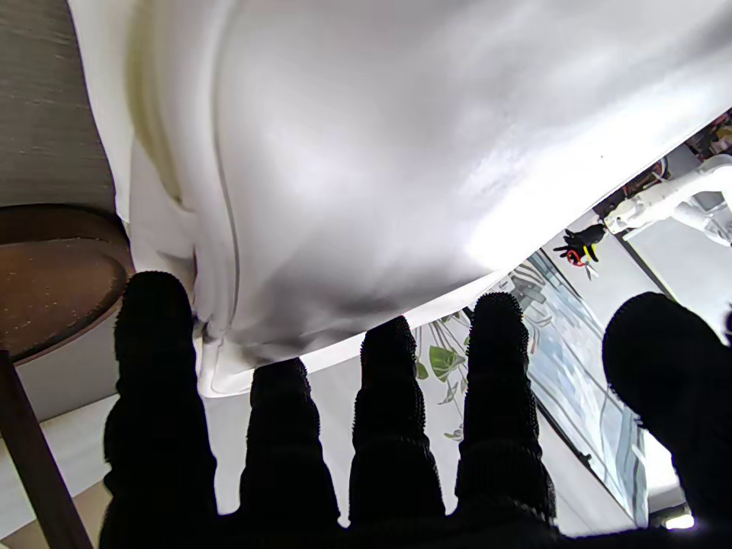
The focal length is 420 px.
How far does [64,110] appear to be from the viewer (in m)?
0.126

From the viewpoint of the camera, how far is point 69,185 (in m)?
0.151

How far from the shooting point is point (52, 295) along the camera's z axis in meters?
0.180

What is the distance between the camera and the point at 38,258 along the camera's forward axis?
0.154 m

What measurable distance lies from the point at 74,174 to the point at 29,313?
7.9 cm

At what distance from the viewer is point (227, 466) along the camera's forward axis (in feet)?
1.629

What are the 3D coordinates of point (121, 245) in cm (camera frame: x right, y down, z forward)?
(-10.6, -1.3, 17.8)

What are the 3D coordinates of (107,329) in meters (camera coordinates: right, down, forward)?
(-0.177, 0.037, 0.279)

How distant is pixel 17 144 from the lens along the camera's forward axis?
126 millimetres

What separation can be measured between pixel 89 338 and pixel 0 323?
0.107 m

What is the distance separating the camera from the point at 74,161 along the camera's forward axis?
5.68 inches

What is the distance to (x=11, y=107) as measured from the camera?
116 mm

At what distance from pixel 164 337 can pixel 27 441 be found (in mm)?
169

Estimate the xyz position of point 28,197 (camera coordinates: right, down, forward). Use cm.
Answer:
(-12.1, -2.8, 14.4)

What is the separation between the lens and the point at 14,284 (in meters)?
0.159

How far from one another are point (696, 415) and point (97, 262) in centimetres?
20.5
